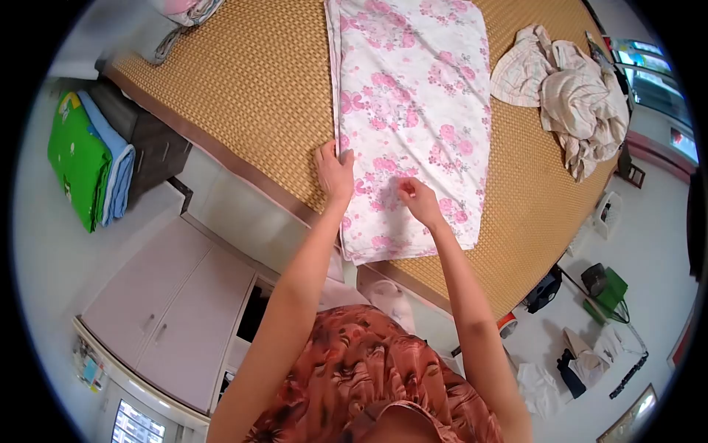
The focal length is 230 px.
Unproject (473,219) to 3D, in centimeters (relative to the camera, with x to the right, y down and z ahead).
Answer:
(32.3, -1.3, 59.4)

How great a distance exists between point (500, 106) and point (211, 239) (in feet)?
4.583

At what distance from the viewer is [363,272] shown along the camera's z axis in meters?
0.761

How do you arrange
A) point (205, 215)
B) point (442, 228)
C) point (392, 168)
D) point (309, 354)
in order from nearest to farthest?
point (309, 354) < point (442, 228) < point (392, 168) < point (205, 215)

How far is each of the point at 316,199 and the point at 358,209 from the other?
10.6 centimetres

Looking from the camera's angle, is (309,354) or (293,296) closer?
(309,354)

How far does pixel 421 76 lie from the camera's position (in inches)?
16.66

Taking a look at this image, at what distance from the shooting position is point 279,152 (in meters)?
0.500

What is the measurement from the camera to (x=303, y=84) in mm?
436

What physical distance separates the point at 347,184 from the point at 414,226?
0.242 meters

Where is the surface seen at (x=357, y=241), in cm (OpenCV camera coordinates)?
(-0.8, 4.5, 58.2)

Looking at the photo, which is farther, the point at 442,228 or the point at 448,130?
the point at 448,130

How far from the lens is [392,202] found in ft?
1.851

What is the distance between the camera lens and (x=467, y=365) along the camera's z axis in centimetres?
28.4

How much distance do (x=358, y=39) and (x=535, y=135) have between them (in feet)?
1.954

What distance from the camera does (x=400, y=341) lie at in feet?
1.029

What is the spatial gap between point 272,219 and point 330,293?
2.240 feet

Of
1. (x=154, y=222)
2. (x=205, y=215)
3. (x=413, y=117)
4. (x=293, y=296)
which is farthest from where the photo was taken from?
(x=205, y=215)

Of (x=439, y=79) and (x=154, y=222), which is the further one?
(x=154, y=222)

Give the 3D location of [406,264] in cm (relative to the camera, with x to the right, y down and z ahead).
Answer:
(14.3, 12.5, 68.1)

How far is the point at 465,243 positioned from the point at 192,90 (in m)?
0.874

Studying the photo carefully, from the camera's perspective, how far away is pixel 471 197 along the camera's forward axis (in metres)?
0.573

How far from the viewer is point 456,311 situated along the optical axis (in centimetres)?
35.7
